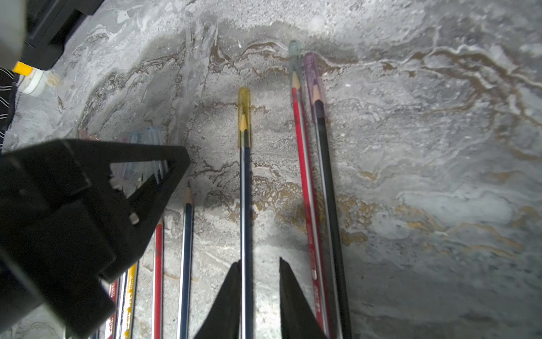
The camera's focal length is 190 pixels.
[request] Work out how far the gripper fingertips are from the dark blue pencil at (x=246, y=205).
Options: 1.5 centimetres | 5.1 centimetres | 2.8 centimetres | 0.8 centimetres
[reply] 5.1 centimetres
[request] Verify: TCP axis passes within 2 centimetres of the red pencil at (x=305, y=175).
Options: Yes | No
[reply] No
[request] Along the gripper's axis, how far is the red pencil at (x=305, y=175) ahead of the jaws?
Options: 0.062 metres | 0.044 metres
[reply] 0.044 metres
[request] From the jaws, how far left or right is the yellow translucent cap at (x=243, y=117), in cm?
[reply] 1.6 centimetres left
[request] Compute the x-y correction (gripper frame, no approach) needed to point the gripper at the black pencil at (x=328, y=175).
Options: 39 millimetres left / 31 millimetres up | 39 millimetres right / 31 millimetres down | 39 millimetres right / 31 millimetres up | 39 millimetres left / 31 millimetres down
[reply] 39 millimetres right / 31 millimetres up
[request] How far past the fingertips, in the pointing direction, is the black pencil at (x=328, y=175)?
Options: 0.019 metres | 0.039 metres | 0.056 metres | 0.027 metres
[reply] 0.039 metres
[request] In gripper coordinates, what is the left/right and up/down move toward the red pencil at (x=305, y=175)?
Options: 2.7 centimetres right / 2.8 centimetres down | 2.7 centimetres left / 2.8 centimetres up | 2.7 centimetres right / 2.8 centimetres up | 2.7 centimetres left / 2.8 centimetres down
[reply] 2.7 centimetres right / 2.8 centimetres up
